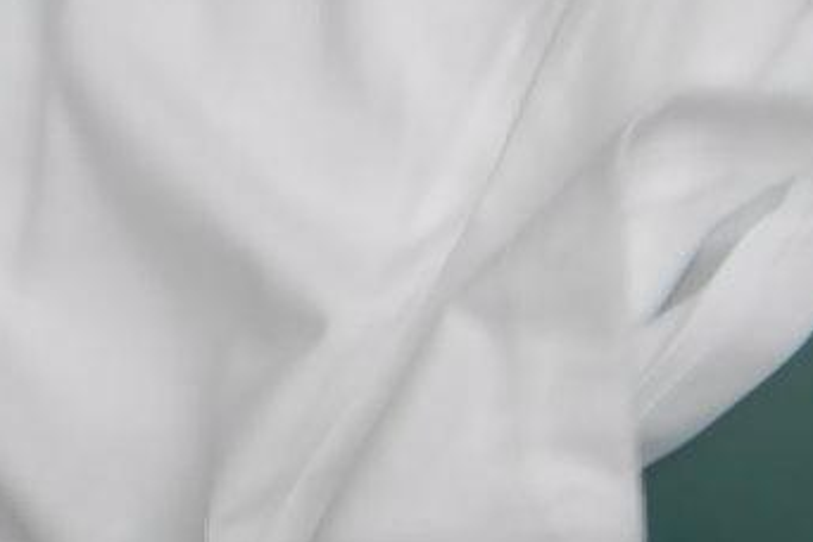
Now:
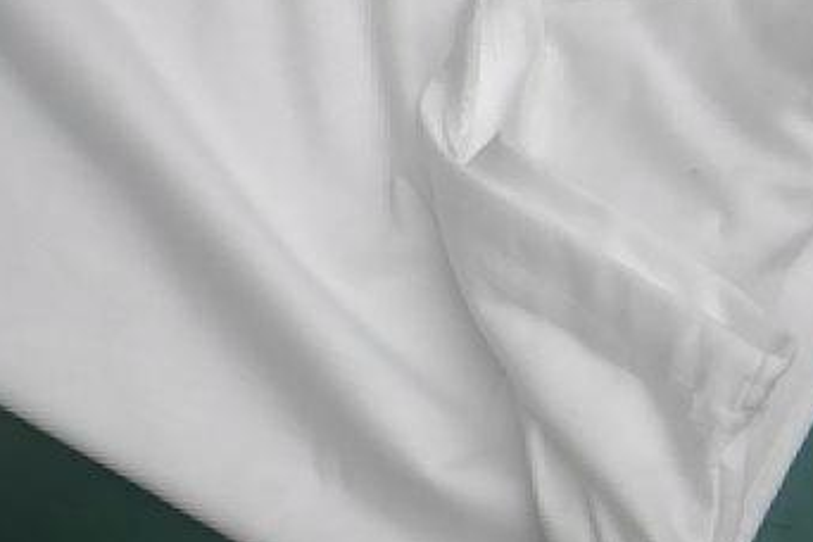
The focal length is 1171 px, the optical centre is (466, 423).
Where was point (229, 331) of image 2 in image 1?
out of view
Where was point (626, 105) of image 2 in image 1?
out of view
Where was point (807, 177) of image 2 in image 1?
[557, 52]
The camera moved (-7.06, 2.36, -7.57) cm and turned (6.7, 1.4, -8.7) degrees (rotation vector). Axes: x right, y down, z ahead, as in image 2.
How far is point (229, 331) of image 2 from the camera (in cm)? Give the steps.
Match in image 1: out of view, so can't triangulate
Estimated depth: about 32.2 cm
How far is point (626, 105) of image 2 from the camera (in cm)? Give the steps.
Match in image 1: out of view, so can't triangulate
Estimated depth: about 33.0 cm
